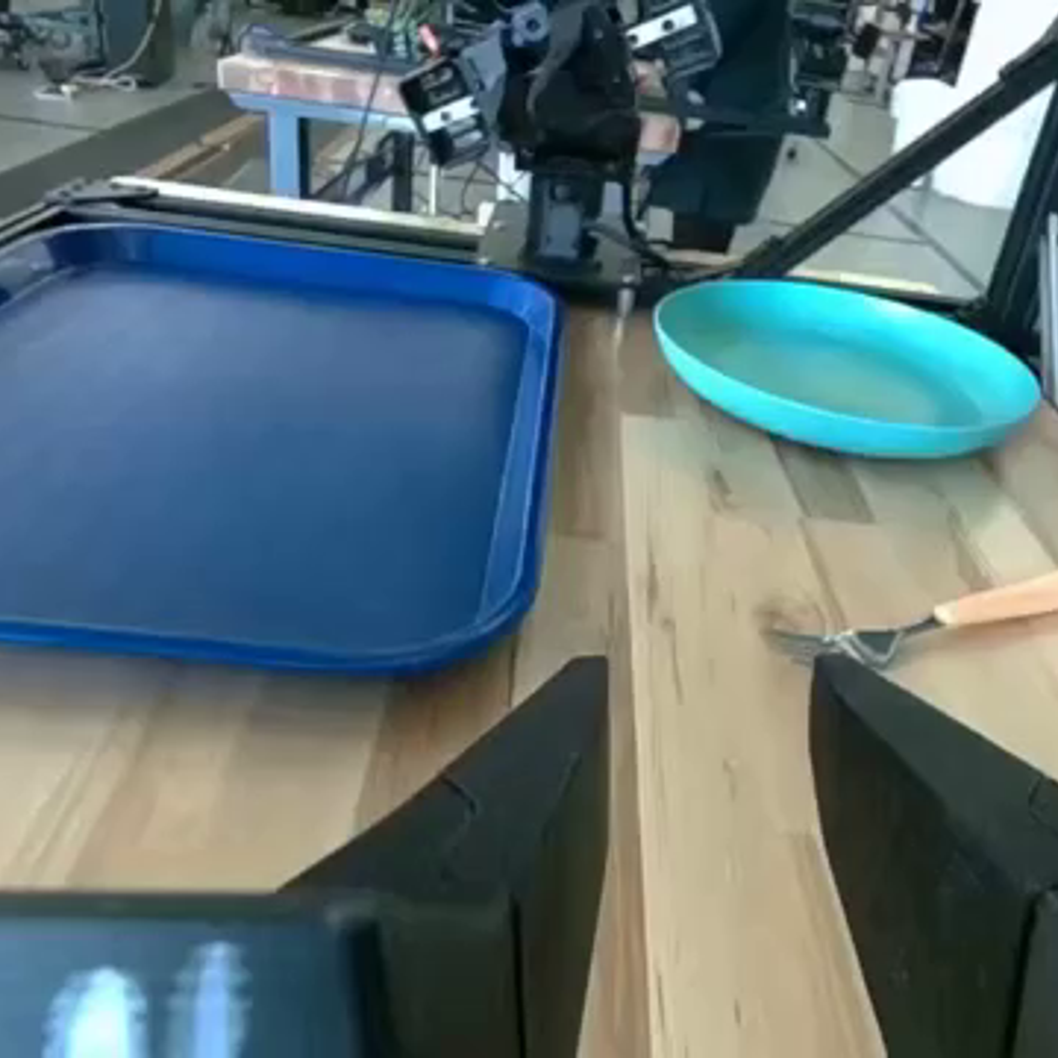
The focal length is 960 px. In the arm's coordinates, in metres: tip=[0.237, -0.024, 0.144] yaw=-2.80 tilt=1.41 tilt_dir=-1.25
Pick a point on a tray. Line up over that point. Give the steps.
Tray: pixel (130, 442)
Where the gripper would land: below the picture
Error right in the picture ~ -0.239 m
Error up in the picture ~ 0.332 m
Picture right, in the arm's axes = (cos(yaw), sin(yaw)) = (cos(-2.80), sin(-2.80)) = (-0.942, -0.335)
Picture up, in the arm's axes = (-sin(yaw), cos(yaw)) = (0.335, -0.942)
Move = error right * picture right + error up * picture up = -0.239 * (-0.942, -0.335) + 0.332 * (0.335, -0.942) = (0.336, -0.233) m
Goal = tip + move = (0.237, -0.024) + (0.336, -0.233) = (0.573, -0.257) m
Length of the move = sqrt(0.336**2 + (-0.233)**2) = 0.409 m
Lined up before moving (within 0.02 m)? 0.409 >= 0.02, so no
